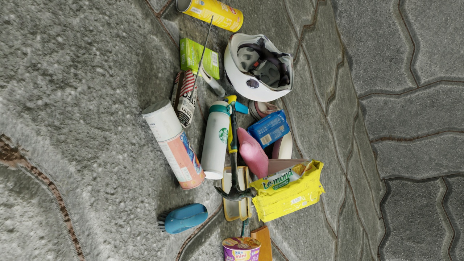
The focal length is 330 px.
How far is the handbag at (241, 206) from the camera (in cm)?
104.9
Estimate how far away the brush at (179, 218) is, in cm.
79.4
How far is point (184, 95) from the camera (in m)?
0.830
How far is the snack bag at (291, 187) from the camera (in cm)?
103.5
